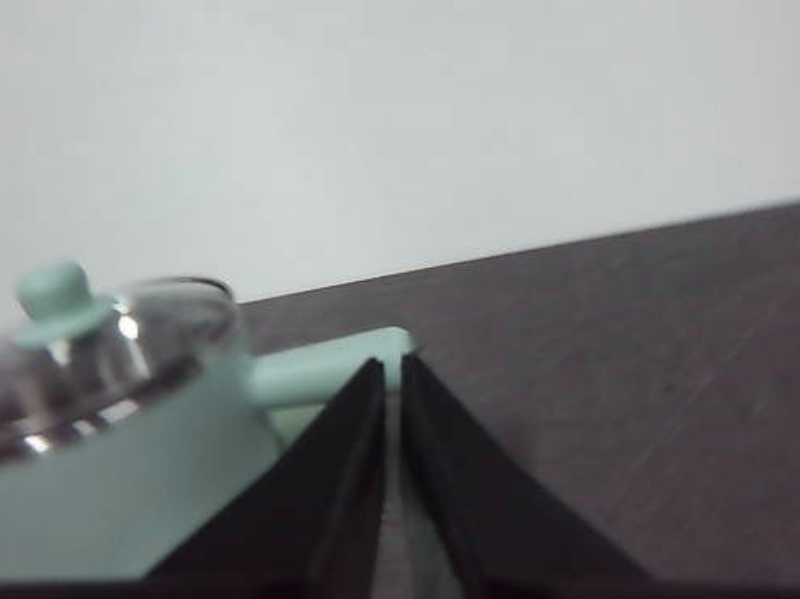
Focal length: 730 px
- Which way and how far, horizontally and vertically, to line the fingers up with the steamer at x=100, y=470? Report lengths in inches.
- Left by 4.7 inches / down by 5.5 inches
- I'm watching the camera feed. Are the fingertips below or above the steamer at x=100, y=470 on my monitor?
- Above
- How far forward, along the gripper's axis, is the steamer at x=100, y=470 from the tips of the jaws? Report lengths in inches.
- 5.5 inches
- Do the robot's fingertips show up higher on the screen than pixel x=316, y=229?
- No
